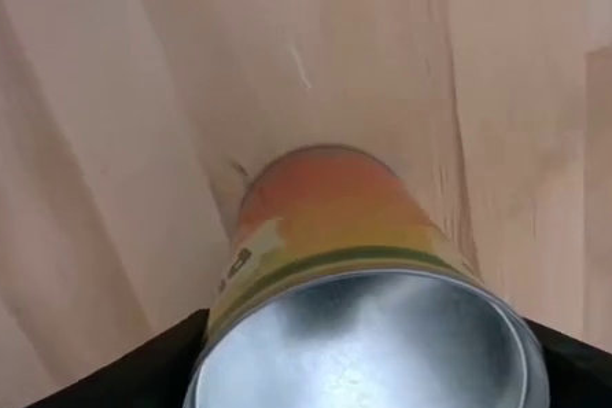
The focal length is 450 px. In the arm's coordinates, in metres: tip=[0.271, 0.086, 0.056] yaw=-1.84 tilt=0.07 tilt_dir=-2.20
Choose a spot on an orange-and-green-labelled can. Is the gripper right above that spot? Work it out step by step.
Orange-and-green-labelled can: at (361, 371)
Where the gripper would land: (359, 325)
Error right in the picture ≈ -0.003 m
Error up in the picture ≈ 0.003 m
Picture right, in the arm's axes = (cos(yaw), sin(yaw)) = (cos(-1.84), sin(-1.84)) = (-0.266, -0.964)
Picture up, in the arm's axes = (-sin(yaw), cos(yaw)) = (0.964, -0.266)
Move = error right × picture right + error up × picture up = -0.003 × (-0.266, -0.964) + 0.003 × (0.964, -0.266) = (0.004, 0.002) m
Target = tip + move = (0.271, 0.086) + (0.004, 0.002) = (0.275, 0.088) m
Length of the move = √(0.004² + 0.002²) = 0.004 m
Lined up (within 0.02 m)? 0.004 < 0.02, so yes
